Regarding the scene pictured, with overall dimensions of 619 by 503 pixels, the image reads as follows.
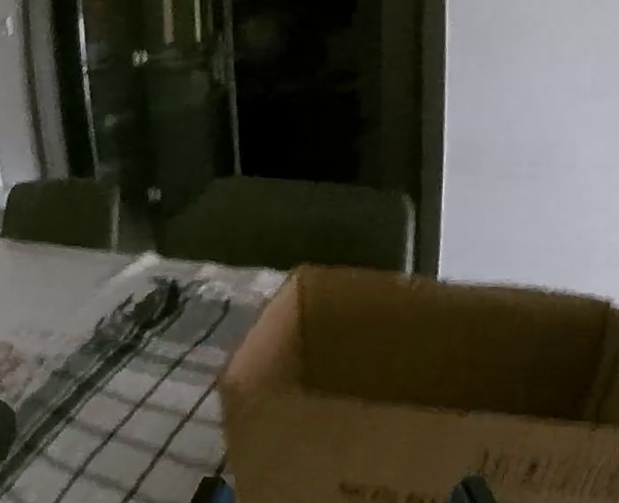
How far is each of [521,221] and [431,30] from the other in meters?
0.532

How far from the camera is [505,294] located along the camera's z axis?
357 millimetres

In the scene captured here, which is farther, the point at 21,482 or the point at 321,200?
the point at 321,200

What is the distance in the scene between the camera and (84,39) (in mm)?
1833

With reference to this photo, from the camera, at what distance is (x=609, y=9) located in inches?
41.90

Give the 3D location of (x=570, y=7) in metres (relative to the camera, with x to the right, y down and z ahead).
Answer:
(0.592, -0.600, 1.102)

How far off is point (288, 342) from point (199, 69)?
152.8 cm

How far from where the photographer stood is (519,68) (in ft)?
3.958

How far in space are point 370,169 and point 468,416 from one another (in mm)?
1479

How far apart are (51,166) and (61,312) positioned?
4.985 feet

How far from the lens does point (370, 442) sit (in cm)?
25.6

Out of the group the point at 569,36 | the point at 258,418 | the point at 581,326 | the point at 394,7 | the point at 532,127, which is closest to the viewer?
the point at 258,418

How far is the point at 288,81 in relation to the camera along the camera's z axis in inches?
65.25

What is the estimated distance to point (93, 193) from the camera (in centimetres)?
95.0

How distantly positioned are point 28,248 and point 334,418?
3.026ft

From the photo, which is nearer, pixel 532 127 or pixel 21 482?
pixel 21 482

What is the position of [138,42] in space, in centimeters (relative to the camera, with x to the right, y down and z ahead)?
(-59.7, -74.9, 177.2)

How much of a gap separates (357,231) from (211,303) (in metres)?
0.226

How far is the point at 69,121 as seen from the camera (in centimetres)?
197.5

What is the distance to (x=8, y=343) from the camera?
636 millimetres

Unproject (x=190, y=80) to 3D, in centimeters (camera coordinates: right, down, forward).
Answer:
(-39.5, -57.5, 174.0)

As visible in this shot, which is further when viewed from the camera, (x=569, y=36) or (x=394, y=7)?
(x=394, y=7)

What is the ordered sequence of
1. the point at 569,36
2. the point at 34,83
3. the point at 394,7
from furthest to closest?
the point at 34,83 → the point at 394,7 → the point at 569,36
